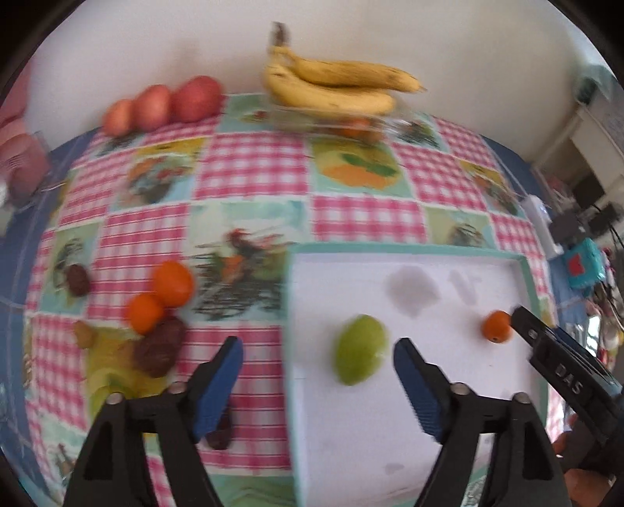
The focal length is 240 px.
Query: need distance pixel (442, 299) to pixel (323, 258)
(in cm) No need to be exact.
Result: 12cm.
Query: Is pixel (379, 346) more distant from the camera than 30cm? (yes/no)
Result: No.
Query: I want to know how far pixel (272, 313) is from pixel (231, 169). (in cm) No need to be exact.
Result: 16cm.
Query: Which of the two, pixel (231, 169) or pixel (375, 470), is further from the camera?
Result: Pixel (231, 169).
